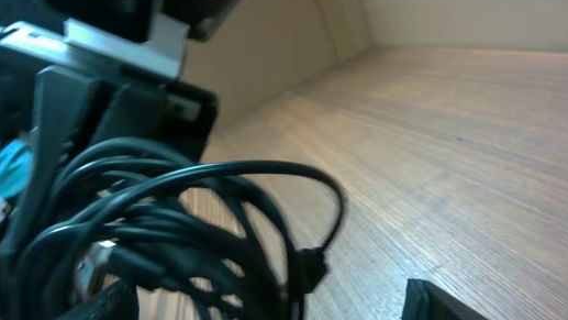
(1) Which is the closer of the two, the spot at x=446, y=50 or the spot at x=141, y=169?
Solution: The spot at x=141, y=169
(2) Which is the closer of the two, the spot at x=341, y=229 or the spot at x=22, y=313?
Solution: The spot at x=22, y=313
(3) Which is the closer of the two, the spot at x=337, y=42 or the spot at x=480, y=246?
Solution: The spot at x=480, y=246
(4) Work out how far the spot at x=193, y=203 is from the camera's viewpoint.
Solution: 59.6 cm
